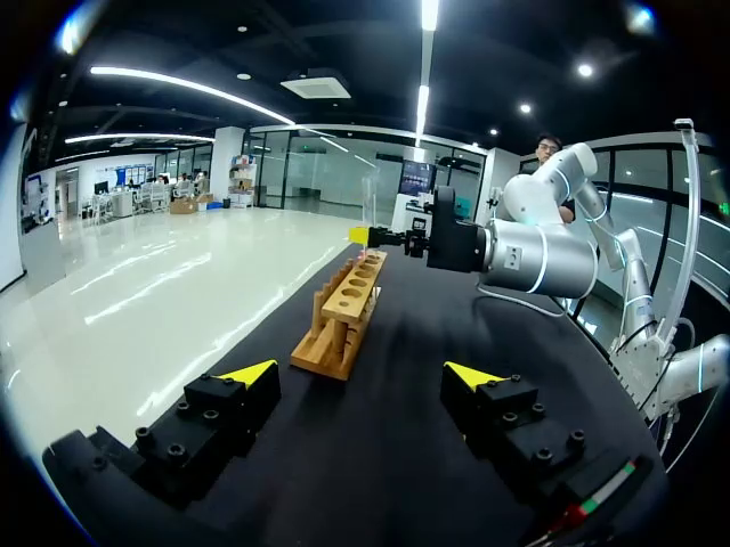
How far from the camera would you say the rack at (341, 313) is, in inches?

8.8 inches

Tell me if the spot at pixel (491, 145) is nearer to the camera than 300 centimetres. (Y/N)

N

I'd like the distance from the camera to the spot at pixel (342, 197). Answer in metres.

5.643 metres

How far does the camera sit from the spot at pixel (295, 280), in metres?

2.357 metres

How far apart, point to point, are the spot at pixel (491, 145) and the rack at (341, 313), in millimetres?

5674 millimetres

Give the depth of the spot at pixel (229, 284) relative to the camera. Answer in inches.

80.4 inches

